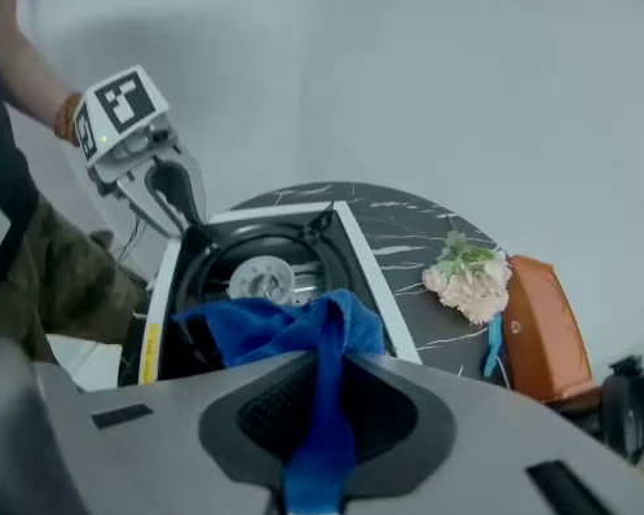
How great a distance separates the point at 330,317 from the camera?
0.354 feet

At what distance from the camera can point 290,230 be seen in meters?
0.25

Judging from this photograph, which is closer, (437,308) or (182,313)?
(182,313)

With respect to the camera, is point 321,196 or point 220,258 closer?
point 220,258

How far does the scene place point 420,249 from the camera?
0.36 meters

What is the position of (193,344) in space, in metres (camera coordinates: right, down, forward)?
(-0.121, 0.081, 0.157)

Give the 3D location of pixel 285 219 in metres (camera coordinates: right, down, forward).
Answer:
(-0.051, -0.052, 0.265)

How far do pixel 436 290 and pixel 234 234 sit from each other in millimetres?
310

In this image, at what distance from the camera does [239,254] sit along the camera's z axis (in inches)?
8.98

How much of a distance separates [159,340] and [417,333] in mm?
314

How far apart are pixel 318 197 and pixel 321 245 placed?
0.818 feet

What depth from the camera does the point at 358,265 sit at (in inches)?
8.68

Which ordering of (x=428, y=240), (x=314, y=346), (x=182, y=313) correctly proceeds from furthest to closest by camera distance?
(x=428, y=240) > (x=182, y=313) > (x=314, y=346)

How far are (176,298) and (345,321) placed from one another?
0.19 meters

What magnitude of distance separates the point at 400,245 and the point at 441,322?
166 millimetres

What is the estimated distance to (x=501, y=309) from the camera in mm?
242

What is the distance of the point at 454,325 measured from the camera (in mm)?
262

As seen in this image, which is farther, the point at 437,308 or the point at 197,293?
the point at 437,308

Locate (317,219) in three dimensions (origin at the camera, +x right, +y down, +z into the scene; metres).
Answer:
(-0.007, -0.053, 0.267)

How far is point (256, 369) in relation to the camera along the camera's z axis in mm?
79

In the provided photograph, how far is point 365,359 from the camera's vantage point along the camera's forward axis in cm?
9.3

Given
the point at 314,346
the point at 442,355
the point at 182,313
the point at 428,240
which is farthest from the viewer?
the point at 428,240

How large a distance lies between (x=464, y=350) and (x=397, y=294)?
13.8 cm
